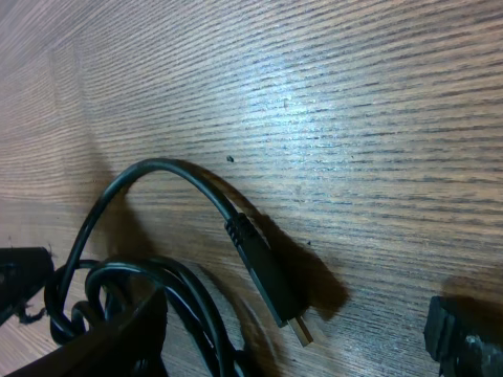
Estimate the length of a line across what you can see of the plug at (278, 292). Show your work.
Physical size ≈ 5.3 cm
Edges: (236, 216), (307, 343)
Size in the image = √((307 - 236)² + (343 - 216)²) = 145 px
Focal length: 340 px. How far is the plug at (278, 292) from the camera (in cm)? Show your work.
Distance from the camera = focal length × physical size / size in the image = 340 × 5.3 / 145 = 12.4 cm
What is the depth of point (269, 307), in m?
0.119
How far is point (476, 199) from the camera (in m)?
0.089
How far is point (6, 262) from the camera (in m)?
0.171
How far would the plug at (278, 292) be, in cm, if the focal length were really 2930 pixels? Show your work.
Distance from the camera = focal length × physical size / size in the image = 2930 × 5.3 / 145 = 107.1 cm
